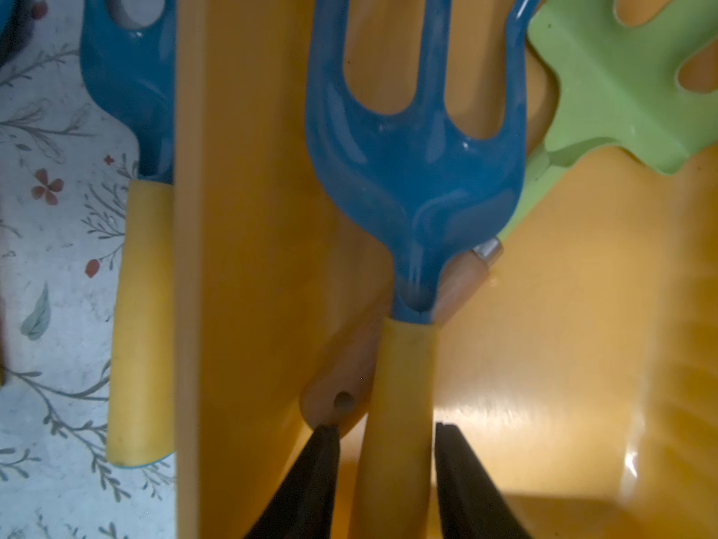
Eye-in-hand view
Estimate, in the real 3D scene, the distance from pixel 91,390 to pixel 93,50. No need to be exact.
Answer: about 134 mm
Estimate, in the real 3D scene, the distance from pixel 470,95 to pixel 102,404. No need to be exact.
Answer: about 203 mm
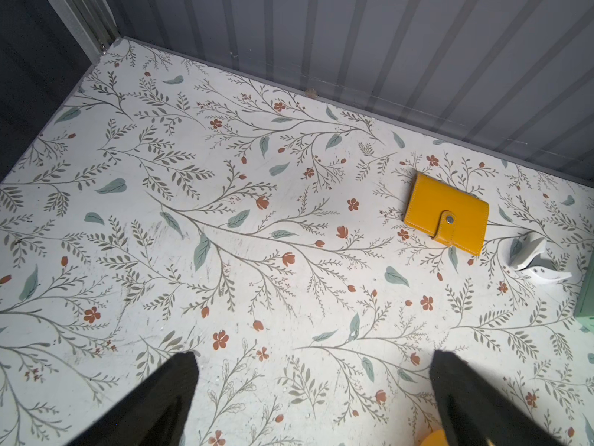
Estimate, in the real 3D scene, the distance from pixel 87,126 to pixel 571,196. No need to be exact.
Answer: about 688 mm
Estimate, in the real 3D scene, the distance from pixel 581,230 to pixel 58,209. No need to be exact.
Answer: about 678 mm
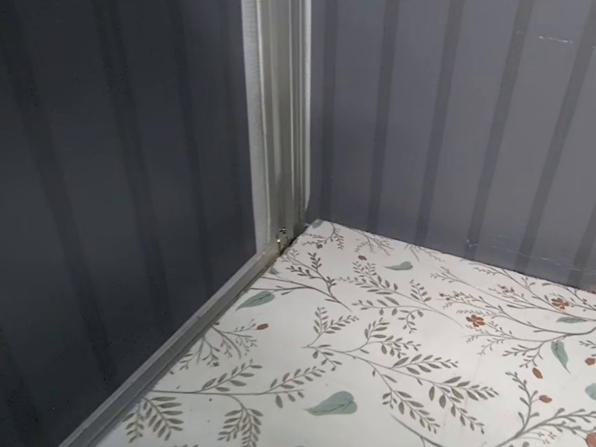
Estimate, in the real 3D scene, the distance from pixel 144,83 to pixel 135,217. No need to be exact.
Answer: about 84 mm
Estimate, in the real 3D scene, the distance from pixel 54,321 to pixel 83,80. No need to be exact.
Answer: about 134 mm
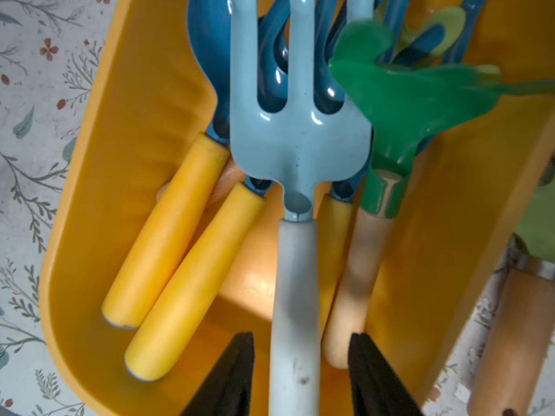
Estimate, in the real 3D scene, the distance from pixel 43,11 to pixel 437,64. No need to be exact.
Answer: about 264 mm
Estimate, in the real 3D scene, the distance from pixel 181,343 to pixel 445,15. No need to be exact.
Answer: about 195 mm
